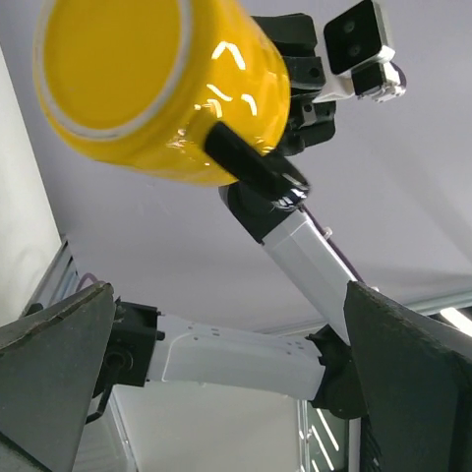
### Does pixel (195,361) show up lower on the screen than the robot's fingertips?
Yes.

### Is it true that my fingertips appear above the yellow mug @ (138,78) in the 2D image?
No.

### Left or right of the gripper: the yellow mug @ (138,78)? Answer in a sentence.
To reach the yellow mug @ (138,78), the hand has to go left.

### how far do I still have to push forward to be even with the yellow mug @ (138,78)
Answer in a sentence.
Ignoring sideways offset, the yellow mug @ (138,78) is ahead of the fingertips along the tool axis by 1.7 in.

